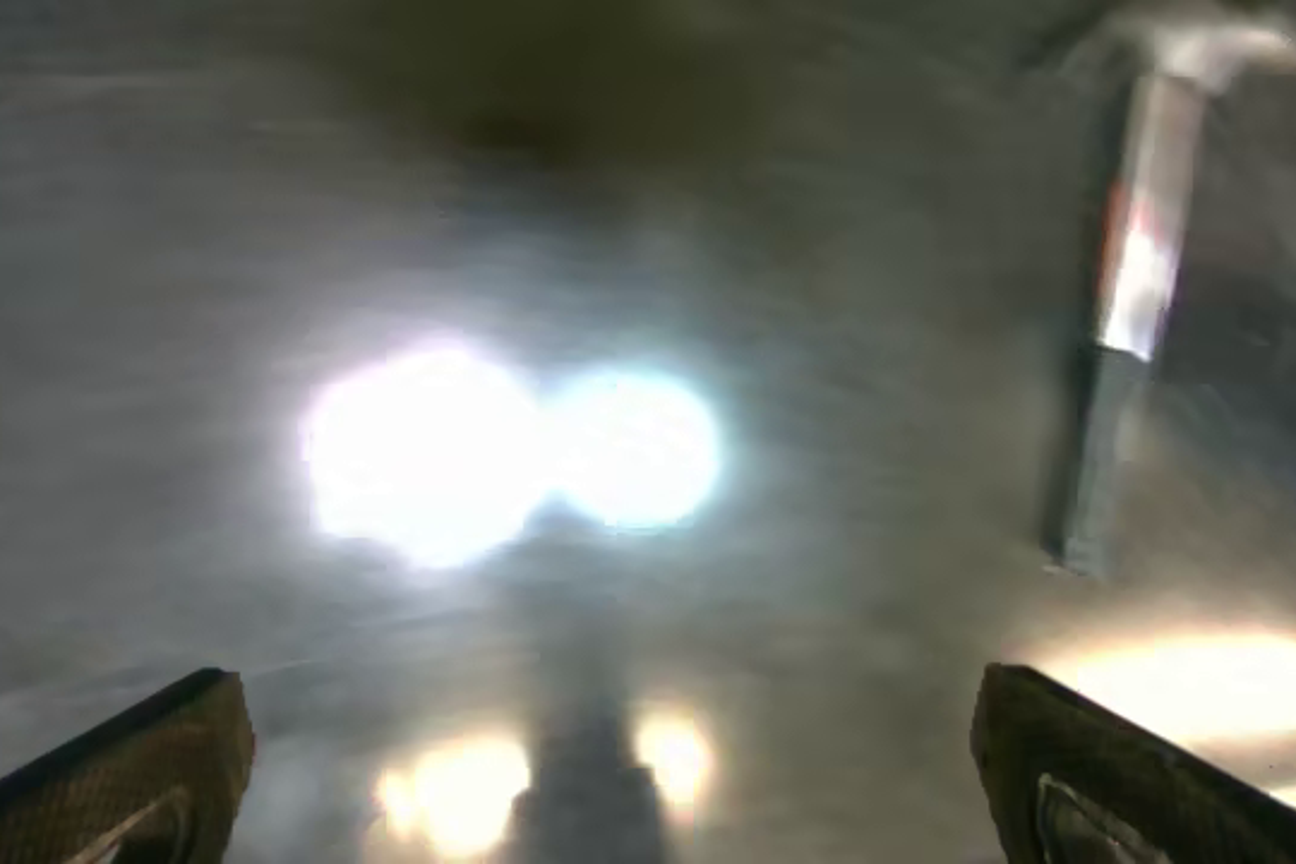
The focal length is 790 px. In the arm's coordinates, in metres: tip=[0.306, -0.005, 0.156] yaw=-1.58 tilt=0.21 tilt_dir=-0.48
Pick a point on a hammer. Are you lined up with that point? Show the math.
Hammer: pixel (1196, 39)
Spot straight below the gripper: (575, 386)
Error right in the image ~ 0.179 m
Error up in the image ~ 0.105 m
Image right, in the arm's axes = (cos(yaw), sin(yaw)) = (cos(-1.58), sin(-1.58)) = (-0.009, -1.000)
Image up, in the arm's axes = (-sin(yaw), cos(yaw)) = (1.000, -0.009)
Move = error right * image right + error up * image up = 0.179 * (-0.009, -1.000) + 0.105 * (1.000, -0.009) = (0.103, -0.180) m
Target = tip + move = (0.306, -0.005) + (0.103, -0.180) = (0.409, -0.185) m
Distance to move = sqrt(0.103**2 + (-0.180)**2) = 0.207 m
Lined up (within 0.02 m)? 0.207 >= 0.02, so no
